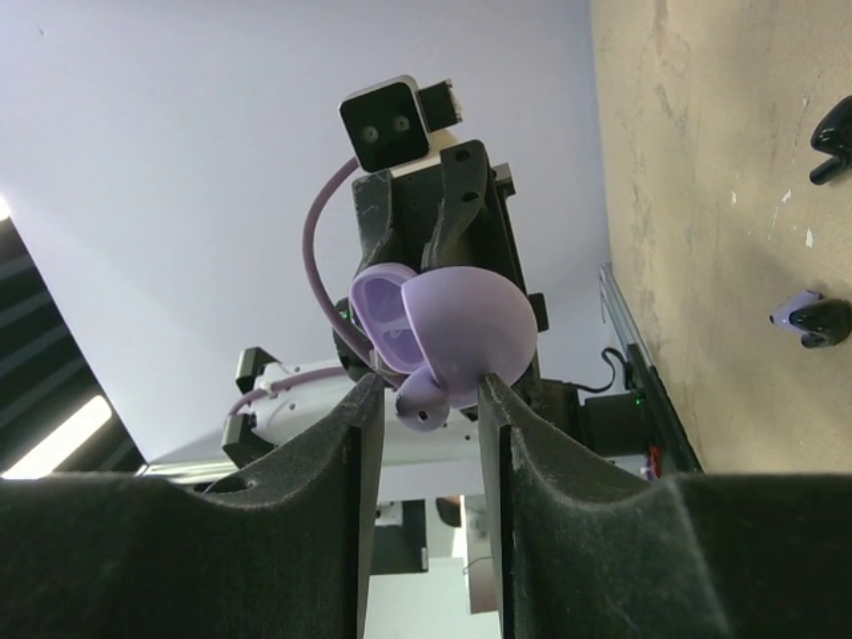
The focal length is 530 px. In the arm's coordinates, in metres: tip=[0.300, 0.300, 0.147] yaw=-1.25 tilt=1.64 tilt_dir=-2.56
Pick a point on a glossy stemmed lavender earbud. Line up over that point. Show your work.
Glossy stemmed lavender earbud: pixel (820, 320)
Going straight down, the gripper lands at: (430, 382)
Gap right in the picture ≈ 0.051 m
Gap up in the picture ≈ -0.027 m (as if seen from straight overhead; perspective puts the point's pixel above the landing spot)
Picture right, in the arm's axes = (cos(yaw), sin(yaw)) = (cos(-1.25), sin(-1.25)) = (0.315, -0.949)
Picture up, in the arm's axes = (-sin(yaw), cos(yaw)) = (0.949, 0.315)
Move = gap right * picture right + gap up * picture up = 0.051 * (0.315, -0.949) + (-0.027) * (0.949, 0.315) = (-0.010, -0.057) m
New position = tip + move = (0.300, 0.300) + (-0.010, -0.057) = (0.290, 0.243) m
Distance to move = sqrt((-0.010)^2 + (-0.057)^2) = 0.058 m
Lined up to begin with (within 0.02 m)? 0.058 >= 0.02, so no
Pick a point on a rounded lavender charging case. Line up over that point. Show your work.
Rounded lavender charging case: pixel (450, 325)
Going straight down, the gripper lands at: (430, 382)
Gap right in the picture ≈ -0.010 m (as if seen from straight overhead; perspective puts the point's pixel right of the landing spot)
Gap up in the picture ≈ -0.012 m (as if seen from straight overhead; perspective puts the point's pixel above the landing spot)
Picture right, in the arm's axes = (cos(yaw), sin(yaw)) = (cos(-1.25), sin(-1.25)) = (0.315, -0.949)
Picture up, in the arm's axes = (-sin(yaw), cos(yaw)) = (0.949, 0.315)
Move = gap right * picture right + gap up * picture up = -0.010 * (0.315, -0.949) + (-0.012) * (0.949, 0.315) = (-0.015, 0.006) m
New position = tip + move = (0.300, 0.300) + (-0.015, 0.006) = (0.285, 0.306) m
Distance to move = sqrt((-0.015)^2 + 0.006^2) = 0.016 m
Lined up to begin with (within 0.02 m)? 0.016 < 0.02, so yes
